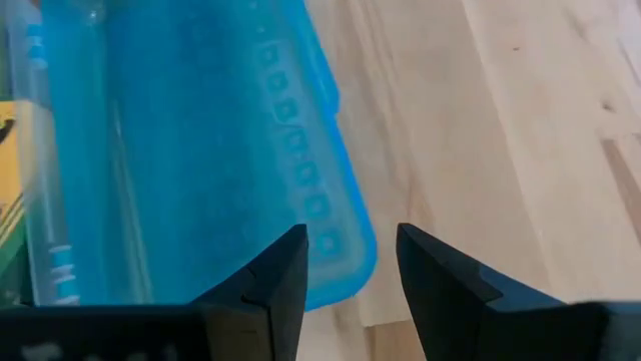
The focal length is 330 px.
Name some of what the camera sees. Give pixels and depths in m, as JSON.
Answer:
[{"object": "light-blue lid", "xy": [200, 140], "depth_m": 0.182}, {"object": "table", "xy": [501, 119], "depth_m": 0.171}]

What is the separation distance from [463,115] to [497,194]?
0.145 feet

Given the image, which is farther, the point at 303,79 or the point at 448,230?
the point at 303,79

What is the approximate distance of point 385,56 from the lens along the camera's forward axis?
185 millimetres

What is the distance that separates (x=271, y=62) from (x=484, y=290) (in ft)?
0.540

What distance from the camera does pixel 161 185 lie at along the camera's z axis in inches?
7.07

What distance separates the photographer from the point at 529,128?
0.551 ft

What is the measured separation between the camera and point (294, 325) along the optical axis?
0.081 meters

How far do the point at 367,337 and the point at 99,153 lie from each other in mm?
175

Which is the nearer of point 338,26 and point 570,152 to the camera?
point 570,152

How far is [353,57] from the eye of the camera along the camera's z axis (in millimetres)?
187

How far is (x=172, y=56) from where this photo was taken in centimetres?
19.6

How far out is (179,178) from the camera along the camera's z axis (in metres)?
0.178

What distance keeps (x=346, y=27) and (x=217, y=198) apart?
122mm

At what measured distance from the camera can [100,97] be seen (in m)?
0.194

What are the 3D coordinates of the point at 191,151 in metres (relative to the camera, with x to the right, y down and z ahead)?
(-0.073, -0.017, 0.181)

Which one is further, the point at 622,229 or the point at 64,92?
the point at 64,92

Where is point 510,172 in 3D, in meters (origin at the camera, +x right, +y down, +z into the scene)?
(0.094, -0.005, 0.164)
